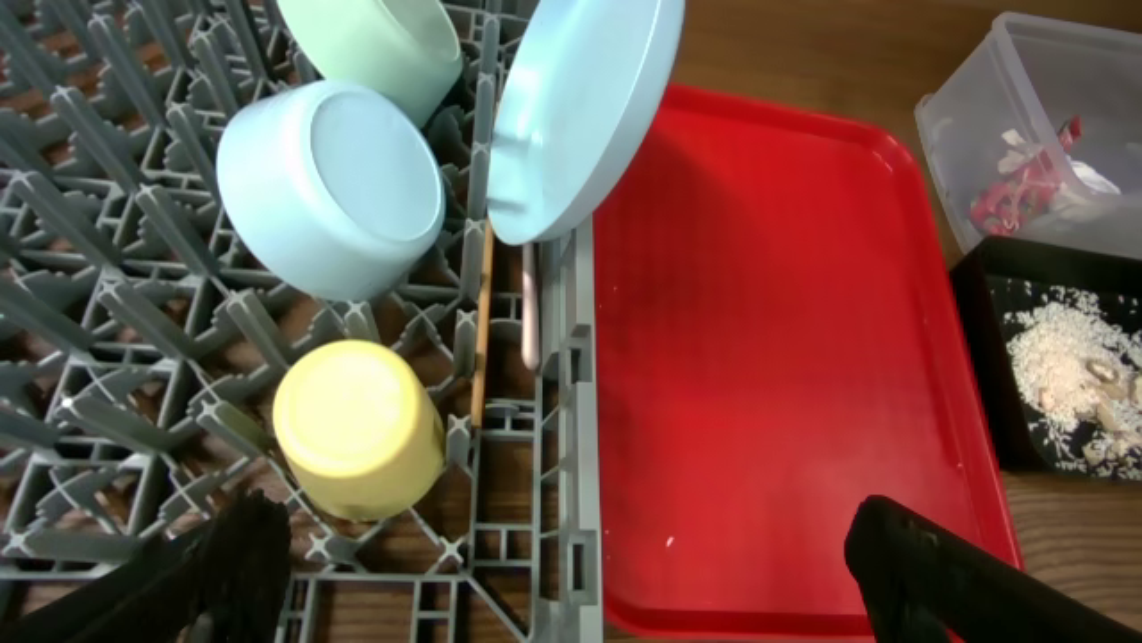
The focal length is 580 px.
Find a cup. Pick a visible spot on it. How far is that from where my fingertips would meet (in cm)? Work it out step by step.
Where the fingertips would meet: at (566, 528), depth ≈ 9.5 cm
Cup: at (359, 429), depth ≈ 22.6 cm
Forward = object depth − fingertip depth = 22.6 − 9.5 = 13.1 cm
Right of the fingertips ≈ -8.2 cm
Down from the fingertips ≈ 0.8 cm
Straight-line distance = √(forward² + right² + down²) = √(13.1² + (-8.2)² + 0.8²) = 15.5 cm
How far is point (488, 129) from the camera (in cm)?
36.7
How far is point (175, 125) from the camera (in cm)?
29.9
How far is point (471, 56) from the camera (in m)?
0.46
